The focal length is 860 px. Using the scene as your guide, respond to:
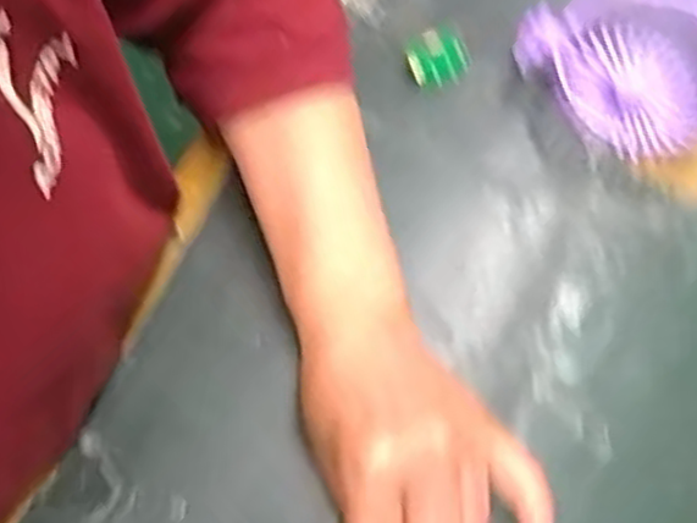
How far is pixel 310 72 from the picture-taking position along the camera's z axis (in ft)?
1.292

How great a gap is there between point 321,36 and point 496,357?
178 millimetres

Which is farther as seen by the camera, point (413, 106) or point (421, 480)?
point (413, 106)

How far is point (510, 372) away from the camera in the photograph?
1.403ft

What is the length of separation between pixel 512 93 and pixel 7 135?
0.295 meters

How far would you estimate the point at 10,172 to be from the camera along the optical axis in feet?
0.892

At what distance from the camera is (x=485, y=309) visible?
1.433 feet

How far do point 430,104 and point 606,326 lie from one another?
14.9 cm

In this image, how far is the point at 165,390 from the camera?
424mm

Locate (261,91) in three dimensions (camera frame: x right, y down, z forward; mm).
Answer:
(-41, -80, 401)

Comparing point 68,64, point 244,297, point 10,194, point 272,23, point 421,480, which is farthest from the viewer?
point 244,297

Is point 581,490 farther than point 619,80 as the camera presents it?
No

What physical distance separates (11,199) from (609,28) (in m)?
0.338

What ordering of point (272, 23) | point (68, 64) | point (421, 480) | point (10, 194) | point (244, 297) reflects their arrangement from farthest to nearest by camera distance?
point (244, 297)
point (272, 23)
point (421, 480)
point (68, 64)
point (10, 194)

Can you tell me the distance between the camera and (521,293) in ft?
1.450

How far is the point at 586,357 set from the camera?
0.430m

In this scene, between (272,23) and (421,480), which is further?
(272,23)

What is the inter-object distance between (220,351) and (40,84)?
180 mm

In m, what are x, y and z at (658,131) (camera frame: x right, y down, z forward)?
(0.163, -0.069, 0.464)

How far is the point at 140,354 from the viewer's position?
428mm

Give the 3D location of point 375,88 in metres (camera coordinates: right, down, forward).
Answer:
(0.014, -0.094, 0.469)

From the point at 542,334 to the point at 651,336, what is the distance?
0.178ft

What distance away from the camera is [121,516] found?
0.397 metres
